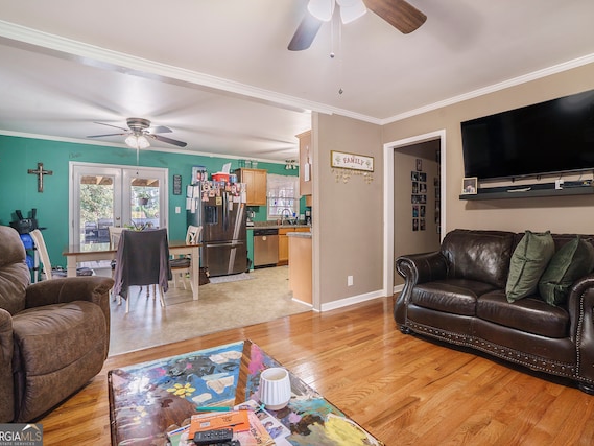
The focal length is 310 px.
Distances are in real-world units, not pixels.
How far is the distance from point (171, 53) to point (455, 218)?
10.7ft

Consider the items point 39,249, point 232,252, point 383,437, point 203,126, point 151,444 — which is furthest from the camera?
point 232,252

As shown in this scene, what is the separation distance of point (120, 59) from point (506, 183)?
3.69 meters

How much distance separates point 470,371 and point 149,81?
380cm

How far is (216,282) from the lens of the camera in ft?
17.4

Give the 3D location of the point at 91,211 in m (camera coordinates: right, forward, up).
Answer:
(-3.63, 5.58, 0.20)

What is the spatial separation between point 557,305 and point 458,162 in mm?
1840

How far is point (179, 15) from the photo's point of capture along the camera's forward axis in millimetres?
2034

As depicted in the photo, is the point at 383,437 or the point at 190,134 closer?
the point at 383,437

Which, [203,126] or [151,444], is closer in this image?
[151,444]

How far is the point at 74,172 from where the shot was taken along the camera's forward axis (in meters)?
5.41

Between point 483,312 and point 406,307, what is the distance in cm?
67

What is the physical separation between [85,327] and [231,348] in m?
1.03

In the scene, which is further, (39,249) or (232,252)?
(232,252)

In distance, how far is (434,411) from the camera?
1730 mm

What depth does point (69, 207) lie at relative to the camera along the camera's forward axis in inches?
213

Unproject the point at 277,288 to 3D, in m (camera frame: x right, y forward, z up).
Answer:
(-0.30, 4.77, -1.02)

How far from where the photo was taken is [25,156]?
16.6 feet

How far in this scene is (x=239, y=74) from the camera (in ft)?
9.49

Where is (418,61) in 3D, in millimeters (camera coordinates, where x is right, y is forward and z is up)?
(1032, 2554, 1375)

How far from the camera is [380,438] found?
5.02 feet

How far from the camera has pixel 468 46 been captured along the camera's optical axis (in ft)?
7.60

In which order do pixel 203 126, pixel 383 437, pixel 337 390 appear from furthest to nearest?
pixel 203 126, pixel 337 390, pixel 383 437
